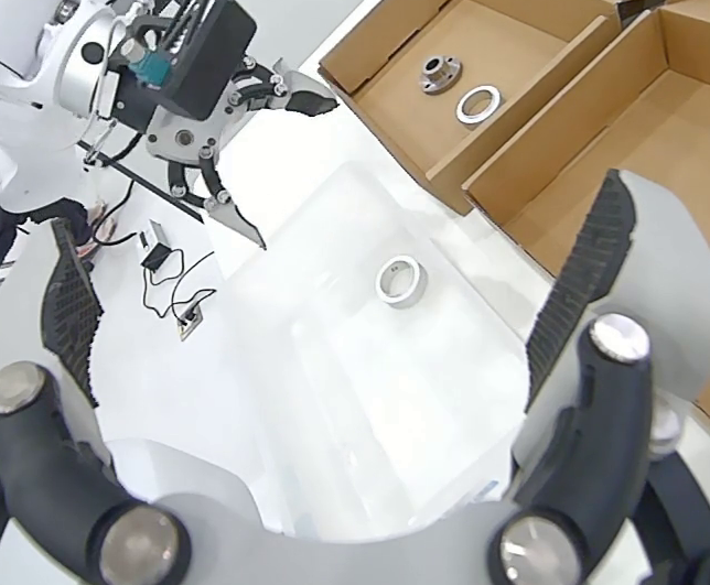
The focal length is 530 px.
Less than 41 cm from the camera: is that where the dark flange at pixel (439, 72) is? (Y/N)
N

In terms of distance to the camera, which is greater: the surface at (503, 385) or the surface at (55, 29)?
the surface at (503, 385)

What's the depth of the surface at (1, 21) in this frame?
~30.6 cm

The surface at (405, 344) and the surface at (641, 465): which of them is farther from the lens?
the surface at (405, 344)

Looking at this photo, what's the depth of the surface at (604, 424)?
~7.1 cm

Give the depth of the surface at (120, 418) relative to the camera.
~214.2 cm

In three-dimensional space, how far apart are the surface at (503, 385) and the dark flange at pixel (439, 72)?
~37.2 cm

